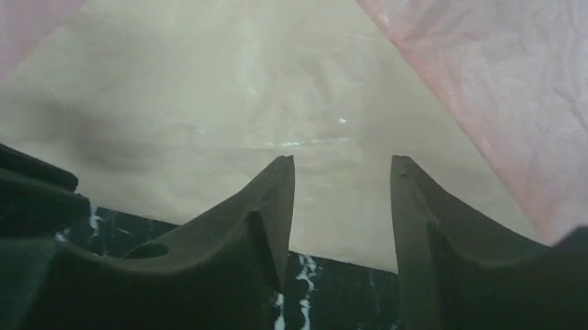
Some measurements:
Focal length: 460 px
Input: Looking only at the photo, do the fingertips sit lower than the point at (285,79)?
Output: Yes.
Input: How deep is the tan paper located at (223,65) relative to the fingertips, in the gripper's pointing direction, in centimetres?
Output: 13.2 centimetres.
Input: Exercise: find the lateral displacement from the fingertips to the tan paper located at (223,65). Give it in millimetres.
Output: 78 millimetres to the left.
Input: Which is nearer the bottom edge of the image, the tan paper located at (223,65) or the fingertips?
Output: The fingertips.
